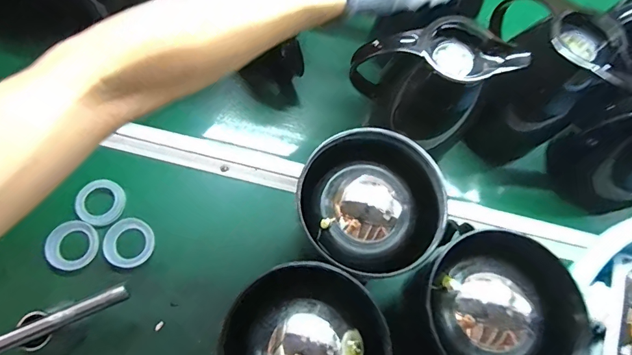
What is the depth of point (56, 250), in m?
0.49
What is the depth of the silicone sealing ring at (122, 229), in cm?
50.2
